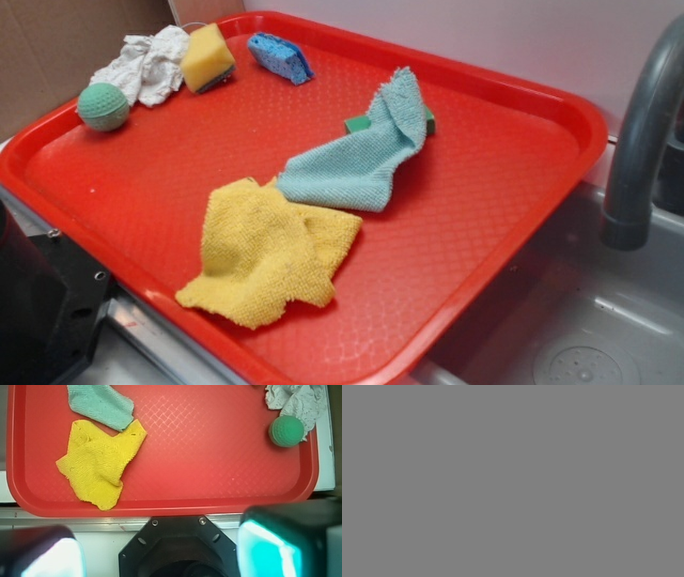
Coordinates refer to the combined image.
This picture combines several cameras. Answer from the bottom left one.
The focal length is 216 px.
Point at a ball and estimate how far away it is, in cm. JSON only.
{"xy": [285, 430], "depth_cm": 26.3}
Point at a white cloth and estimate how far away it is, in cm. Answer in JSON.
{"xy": [298, 386], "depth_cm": 27.4}
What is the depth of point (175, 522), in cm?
27.5
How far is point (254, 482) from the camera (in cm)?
29.6
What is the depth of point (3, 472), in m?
0.289
